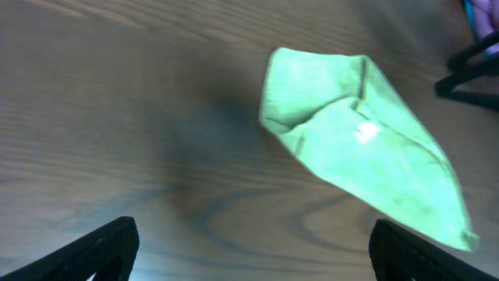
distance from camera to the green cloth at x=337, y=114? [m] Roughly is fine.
0.34 m
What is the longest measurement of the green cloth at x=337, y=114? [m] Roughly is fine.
0.40 m
